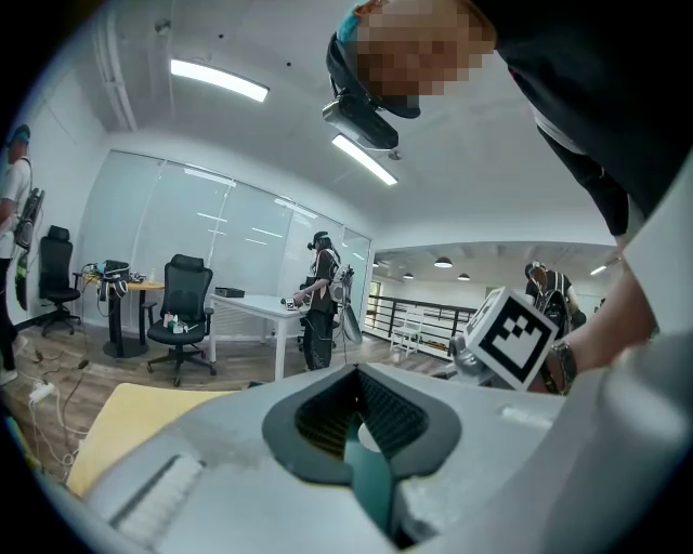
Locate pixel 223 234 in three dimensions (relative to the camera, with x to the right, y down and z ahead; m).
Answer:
(-1.765, -0.626, 1.905)

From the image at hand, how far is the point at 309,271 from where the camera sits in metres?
2.834

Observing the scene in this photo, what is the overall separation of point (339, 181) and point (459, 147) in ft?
7.530

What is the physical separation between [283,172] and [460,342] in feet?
10.329

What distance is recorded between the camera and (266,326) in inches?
91.60

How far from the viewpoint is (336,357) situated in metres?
2.180

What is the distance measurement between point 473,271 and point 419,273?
147.4 cm

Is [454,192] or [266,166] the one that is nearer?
[266,166]

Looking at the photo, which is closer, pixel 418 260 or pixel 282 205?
pixel 282 205

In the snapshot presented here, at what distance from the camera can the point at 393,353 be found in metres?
2.632

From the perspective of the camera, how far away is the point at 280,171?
2.332 m

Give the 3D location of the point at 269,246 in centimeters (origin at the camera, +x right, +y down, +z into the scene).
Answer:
(-125.6, -50.9, 235.2)

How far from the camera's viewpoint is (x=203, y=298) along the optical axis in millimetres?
1343

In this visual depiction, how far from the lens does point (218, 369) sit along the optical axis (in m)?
1.266

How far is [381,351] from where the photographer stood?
2.664m

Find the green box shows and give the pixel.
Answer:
(363, 476)

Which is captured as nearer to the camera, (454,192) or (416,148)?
(416,148)

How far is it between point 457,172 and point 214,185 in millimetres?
3985
